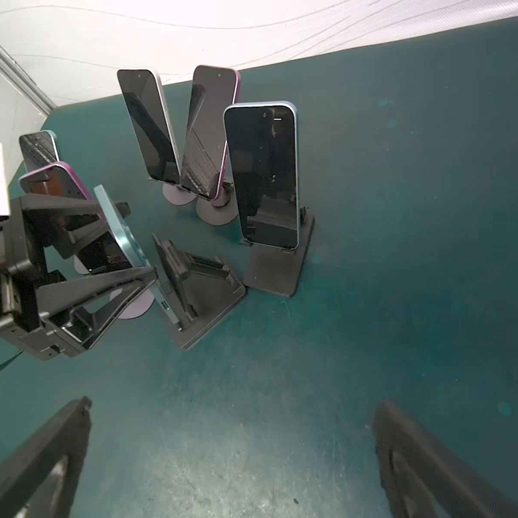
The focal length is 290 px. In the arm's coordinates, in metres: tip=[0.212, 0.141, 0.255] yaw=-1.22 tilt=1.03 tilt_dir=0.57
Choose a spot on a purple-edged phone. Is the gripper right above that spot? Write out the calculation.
Purple-edged phone: at (214, 92)
Where the gripper would land: (311, 423)
Error right in the picture ≈ -0.052 m
Error up in the picture ≈ 0.326 m
Picture right, in the arm's axes = (cos(yaw), sin(yaw)) = (cos(-1.22), sin(-1.22)) = (0.344, -0.939)
Picture up, in the arm's axes = (-sin(yaw), cos(yaw)) = (0.939, 0.344)
Move = error right · picture right + error up · picture up = -0.052 · (0.344, -0.939) + 0.326 · (0.939, 0.344) = (0.288, 0.161) m
Goal = tip + move = (0.212, 0.141) + (0.288, 0.161) = (0.500, 0.302) m
Distance to move = √(0.288² + 0.161²) = 0.330 m
Lined up (within 0.02 m)? 0.330 ≥ 0.02, so no
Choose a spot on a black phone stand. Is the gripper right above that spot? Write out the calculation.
Black phone stand: at (275, 265)
Where the gripper would land: (311, 423)
Error right in the picture ≈ -0.021 m
Error up in the picture ≈ 0.166 m
Picture right, in the arm's axes = (cos(yaw), sin(yaw)) = (cos(-1.22), sin(-1.22)) = (0.344, -0.939)
Picture up, in the arm's axes = (-sin(yaw), cos(yaw)) = (0.939, 0.344)
Move = error right · picture right + error up · picture up = -0.021 · (0.344, -0.939) + 0.166 · (0.939, 0.344) = (0.149, 0.077) m
Goal = tip + move = (0.212, 0.141) + (0.149, 0.077) = (0.361, 0.218) m
Distance to move = √(0.149² + 0.077²) = 0.168 m
Lined up (within 0.02 m)? 0.168 ≥ 0.02, so no
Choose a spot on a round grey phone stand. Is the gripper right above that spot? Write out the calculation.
Round grey phone stand: at (217, 213)
Where the gripper would land: (311, 423)
Error right in the picture ≈ -0.102 m
Error up in the picture ≈ 0.267 m
Picture right, in the arm's axes = (cos(yaw), sin(yaw)) = (cos(-1.22), sin(-1.22)) = (0.344, -0.939)
Picture up, in the arm's axes = (-sin(yaw), cos(yaw)) = (0.939, 0.344)
Move = error right · picture right + error up · picture up = -0.102 · (0.344, -0.939) + 0.267 · (0.939, 0.344) = (0.216, 0.188) m
Goal = tip + move = (0.212, 0.141) + (0.216, 0.188) = (0.428, 0.329) m
Distance to move = √(0.216² + 0.188²) = 0.286 m
Lined up (within 0.02 m)? 0.286 ≥ 0.02, so no
